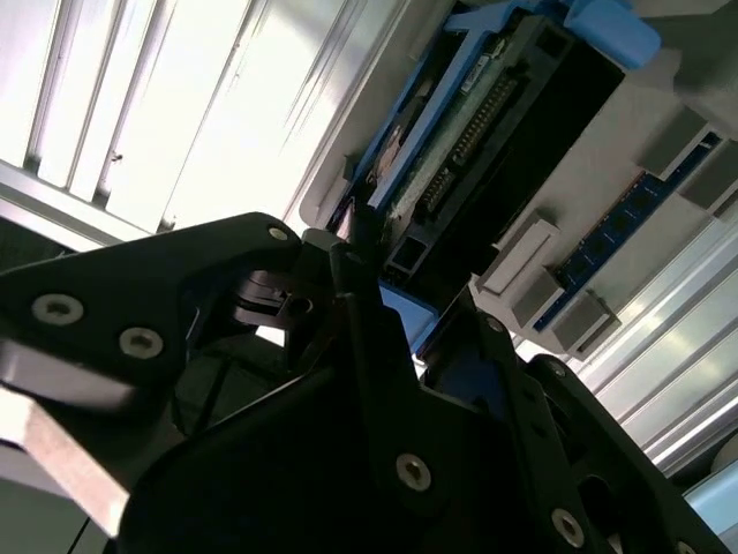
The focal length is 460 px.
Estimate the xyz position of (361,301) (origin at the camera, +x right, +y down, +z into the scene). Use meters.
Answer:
(-0.001, 0.006, 0.098)

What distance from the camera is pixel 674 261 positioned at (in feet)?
0.939

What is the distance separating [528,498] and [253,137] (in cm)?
23.3

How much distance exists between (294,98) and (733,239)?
279mm

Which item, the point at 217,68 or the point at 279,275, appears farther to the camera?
the point at 217,68

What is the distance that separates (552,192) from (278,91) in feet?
0.530

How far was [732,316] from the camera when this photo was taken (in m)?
0.309

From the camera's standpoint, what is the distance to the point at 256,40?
0.231 metres

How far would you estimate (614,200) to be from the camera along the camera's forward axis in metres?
0.261

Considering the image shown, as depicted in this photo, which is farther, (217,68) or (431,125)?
(217,68)

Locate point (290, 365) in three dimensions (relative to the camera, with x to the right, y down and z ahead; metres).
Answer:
(-0.019, 0.022, 0.110)

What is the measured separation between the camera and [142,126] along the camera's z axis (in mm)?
252

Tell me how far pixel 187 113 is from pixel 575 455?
24.3 cm

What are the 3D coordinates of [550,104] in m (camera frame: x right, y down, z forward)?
(0.039, -0.036, 0.097)

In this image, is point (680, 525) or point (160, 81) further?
point (160, 81)

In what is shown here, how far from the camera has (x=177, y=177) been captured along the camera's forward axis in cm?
26.6

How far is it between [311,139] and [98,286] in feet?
0.648

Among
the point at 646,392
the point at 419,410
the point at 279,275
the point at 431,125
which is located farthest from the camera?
the point at 646,392

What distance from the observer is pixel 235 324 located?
110 millimetres

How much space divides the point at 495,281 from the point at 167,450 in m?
0.240

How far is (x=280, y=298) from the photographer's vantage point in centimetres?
11.1

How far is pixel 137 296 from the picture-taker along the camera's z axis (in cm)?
7.5

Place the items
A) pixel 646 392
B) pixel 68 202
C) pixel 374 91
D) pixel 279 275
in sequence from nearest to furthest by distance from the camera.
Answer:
pixel 279 275, pixel 374 91, pixel 68 202, pixel 646 392
